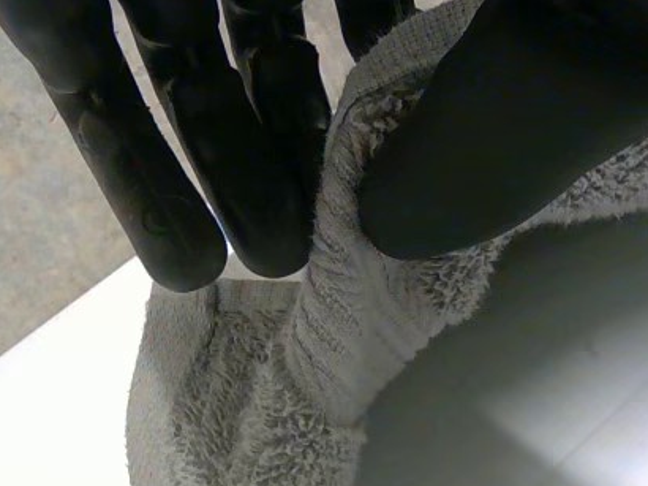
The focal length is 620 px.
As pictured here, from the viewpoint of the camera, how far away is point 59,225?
621 mm

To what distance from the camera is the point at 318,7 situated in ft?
2.21

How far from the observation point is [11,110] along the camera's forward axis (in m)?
0.59

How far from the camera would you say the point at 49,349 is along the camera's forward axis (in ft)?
1.79

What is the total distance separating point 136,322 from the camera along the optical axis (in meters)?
0.48

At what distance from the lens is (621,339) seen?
0.19 metres

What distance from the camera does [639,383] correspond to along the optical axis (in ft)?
0.58

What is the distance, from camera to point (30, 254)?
617 millimetres

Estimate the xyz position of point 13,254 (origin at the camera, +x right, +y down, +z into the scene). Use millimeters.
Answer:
(-300, 11, 612)

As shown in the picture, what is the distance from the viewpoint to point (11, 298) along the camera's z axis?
2.028 feet
